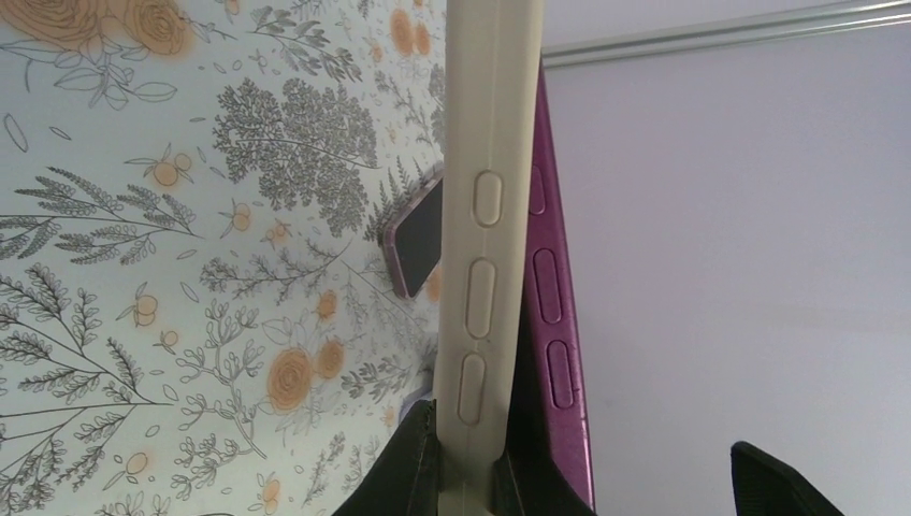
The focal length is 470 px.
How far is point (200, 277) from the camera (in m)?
0.231
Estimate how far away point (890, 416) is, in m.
0.619
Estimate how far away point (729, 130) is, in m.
0.694
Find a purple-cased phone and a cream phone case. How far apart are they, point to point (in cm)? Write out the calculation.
Purple-cased phone: pixel (548, 303), depth ≈ 8.3 cm
Cream phone case: pixel (491, 26), depth ≈ 6.0 cm
Difference across the image ≈ 4.0 cm
Depth difference = 8.3 − 6.0 = 2.3 cm
Straight-line distance = √(difference across the image² + depth difference²) = √(4.0² + 2.3²) = 4.6 cm
